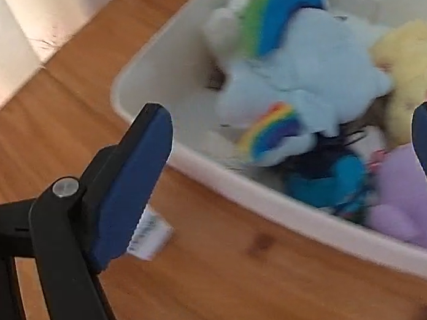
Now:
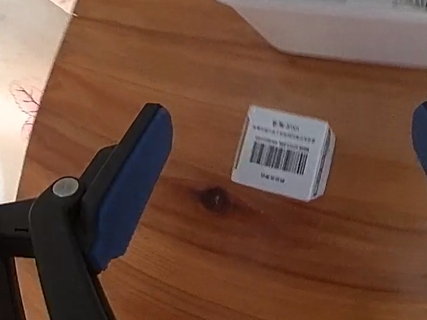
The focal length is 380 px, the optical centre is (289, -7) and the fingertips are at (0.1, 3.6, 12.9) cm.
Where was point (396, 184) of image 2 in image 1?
[198, 278]
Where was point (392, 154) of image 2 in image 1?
[204, 256]
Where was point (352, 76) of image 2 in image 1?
[199, 195]
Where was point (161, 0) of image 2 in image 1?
[101, 87]
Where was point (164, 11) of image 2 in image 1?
[101, 96]
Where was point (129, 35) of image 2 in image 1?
[72, 101]
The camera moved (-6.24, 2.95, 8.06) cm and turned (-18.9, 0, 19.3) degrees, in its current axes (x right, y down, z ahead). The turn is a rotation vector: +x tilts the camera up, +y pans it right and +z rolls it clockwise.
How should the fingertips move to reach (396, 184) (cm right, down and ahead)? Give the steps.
In image 1: (198, 278)
Lens distortion: too large to triangulate
Depth ≈ 17.4 cm
Right of the camera ≈ 5.6 cm
Down from the camera ≈ 10.0 cm
Offset = (right, down, depth) - fingertips = (5.6, 10.0, 17.4) - (0.1, 3.6, 12.9) = (5.5, 6.4, 4.5) cm
Is that point where the fingertips would close? no
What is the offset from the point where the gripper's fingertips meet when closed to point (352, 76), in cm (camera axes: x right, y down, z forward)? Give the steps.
In image 1: (199, 195)
Lens distortion: large, but it mostly cancels out here
Without the rotation = (199, 195) rotated by (18.9, 0, -19.3) degrees = (253, 71)
Shift in x = 253 - 352 = -99 px
Pixels from centre = 253 - 289 = -36 px
Depth = (focal length · move right - pixels from centre · move ahead) / shift = (380 · (-6.24) - (-36) · 8.06) / (-99) = (-2371.2 - (-290.16)) / (-99) = -2081.04 / (-99) = 21.0 cm
Right of the camera ≈ 3.6 cm
Down from the camera ≈ 4.7 cm
Offset = (right, down, depth) - fingertips = (3.6, 4.7, 21.0) - (0.1, 3.6, 12.9) = (3.5, 1.1, 8.1) cm
Is that point where the fingertips would close? no
